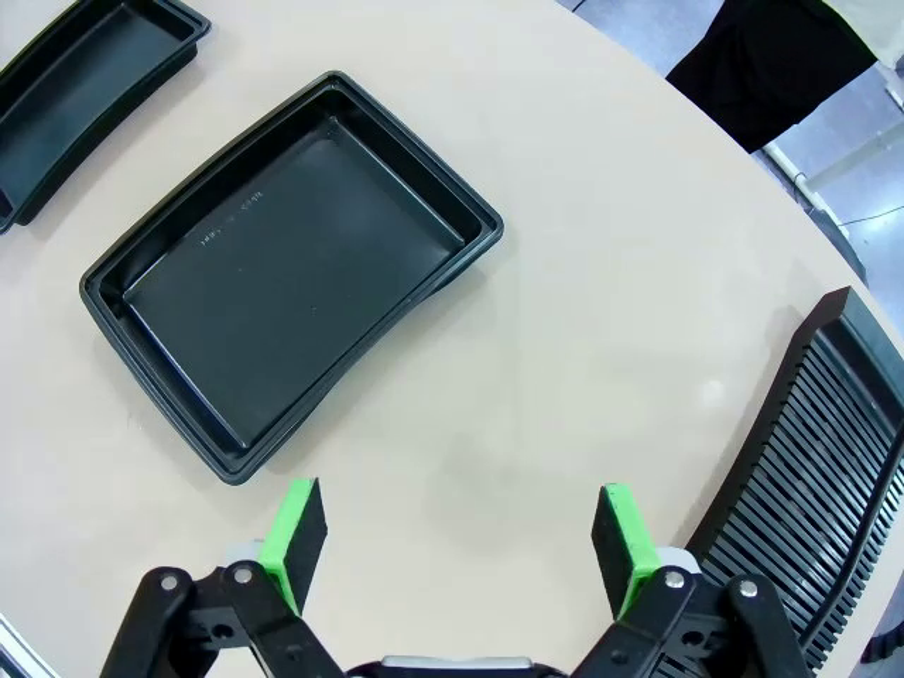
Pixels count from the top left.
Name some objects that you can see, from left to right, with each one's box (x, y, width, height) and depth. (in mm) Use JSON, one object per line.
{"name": "black plastic tray", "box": [81, 73, 422, 410], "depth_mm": 256}
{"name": "black slotted rack", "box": [688, 288, 216, 384], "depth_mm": 269}

